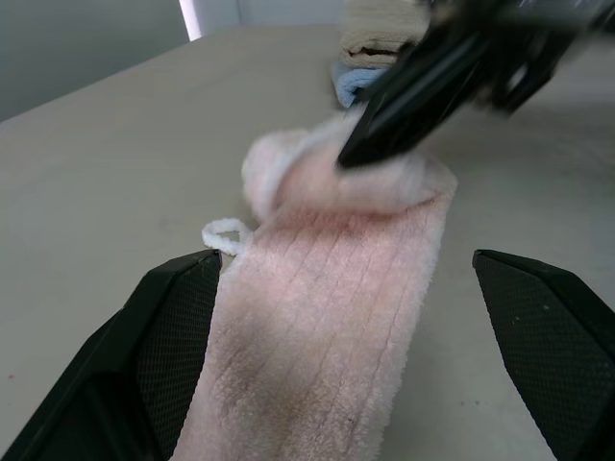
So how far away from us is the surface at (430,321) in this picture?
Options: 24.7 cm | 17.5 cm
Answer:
17.5 cm
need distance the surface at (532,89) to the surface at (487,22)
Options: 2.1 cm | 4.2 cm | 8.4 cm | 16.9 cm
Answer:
4.2 cm
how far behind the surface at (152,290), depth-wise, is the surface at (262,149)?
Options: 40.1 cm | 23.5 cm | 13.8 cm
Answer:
13.8 cm
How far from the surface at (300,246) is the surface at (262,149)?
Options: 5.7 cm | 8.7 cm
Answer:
5.7 cm
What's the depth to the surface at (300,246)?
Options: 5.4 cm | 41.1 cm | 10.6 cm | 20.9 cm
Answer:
20.9 cm
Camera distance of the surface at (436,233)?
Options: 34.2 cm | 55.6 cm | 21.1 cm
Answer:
21.1 cm
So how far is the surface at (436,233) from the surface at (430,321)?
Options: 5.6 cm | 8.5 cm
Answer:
5.6 cm
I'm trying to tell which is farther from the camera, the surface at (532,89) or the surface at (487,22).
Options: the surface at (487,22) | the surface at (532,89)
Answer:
the surface at (532,89)
